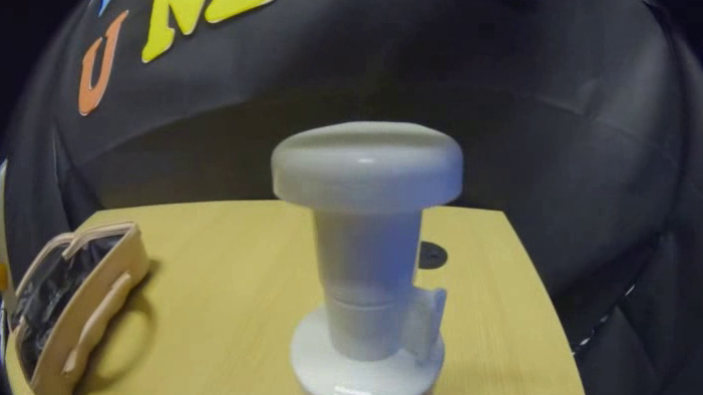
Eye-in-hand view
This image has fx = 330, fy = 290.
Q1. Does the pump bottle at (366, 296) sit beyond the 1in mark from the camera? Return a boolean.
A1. True

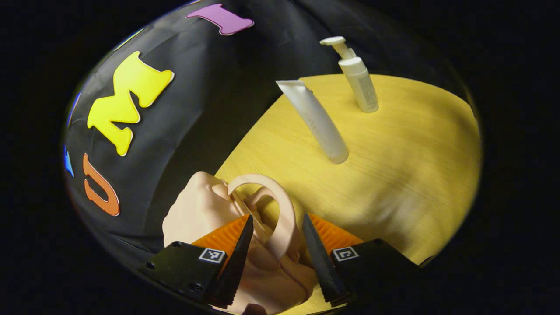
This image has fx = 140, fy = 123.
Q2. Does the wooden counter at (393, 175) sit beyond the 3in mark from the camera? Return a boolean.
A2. True

